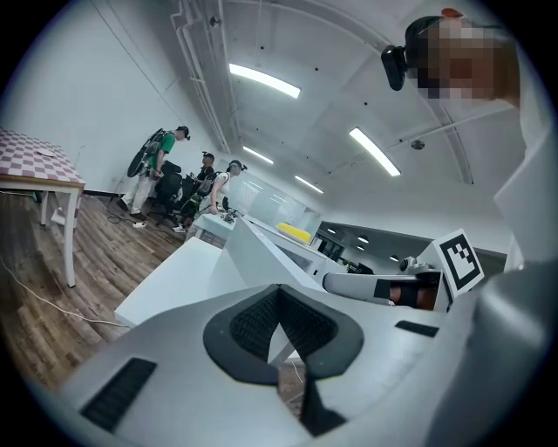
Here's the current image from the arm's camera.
Measured from the camera, the surface at 336,184 is 5.2m away.
The Euclidean distance from the surface at 359,134 to the surface at 220,108 measures 3.8m.
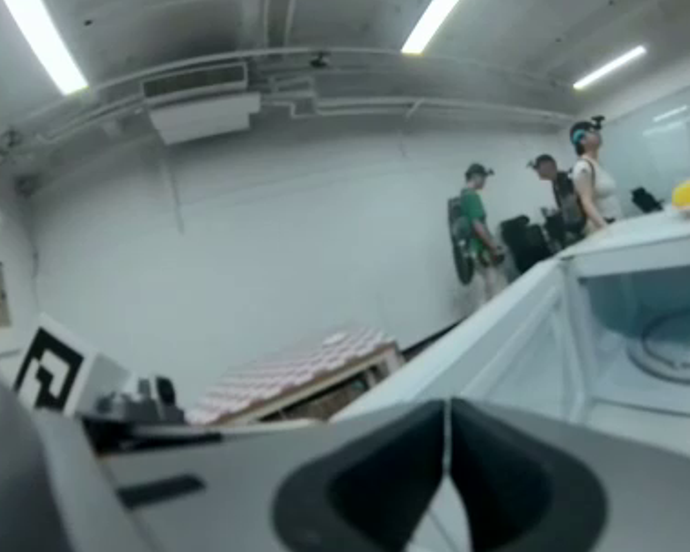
Measured from the camera, the surface at 403,112 is 2.9m away.
The Euclidean distance from the surface at 284,194 to the surface at 403,112 measures 1.6m.
